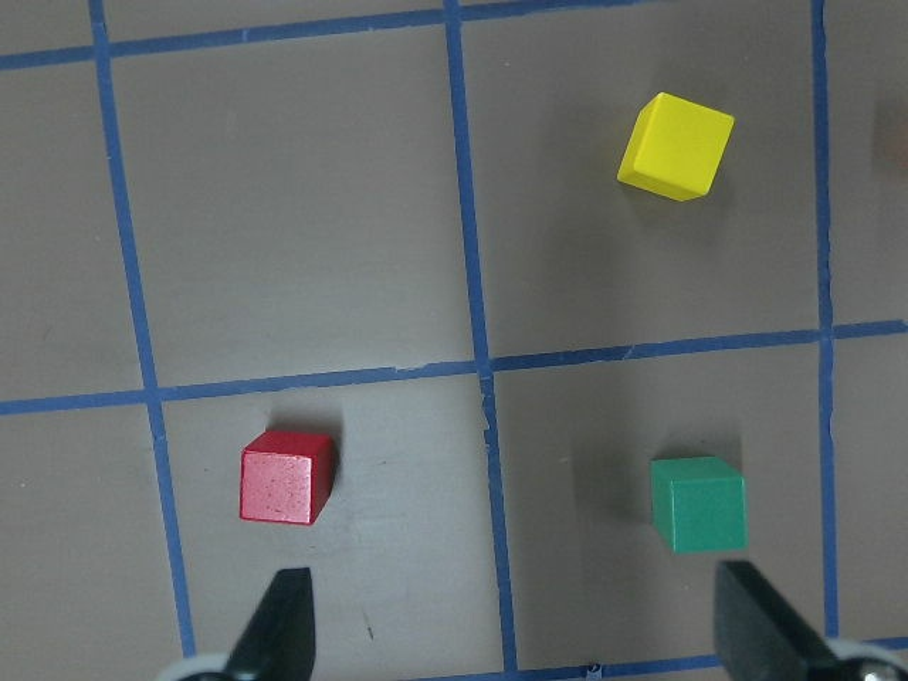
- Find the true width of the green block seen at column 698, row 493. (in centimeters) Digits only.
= 6
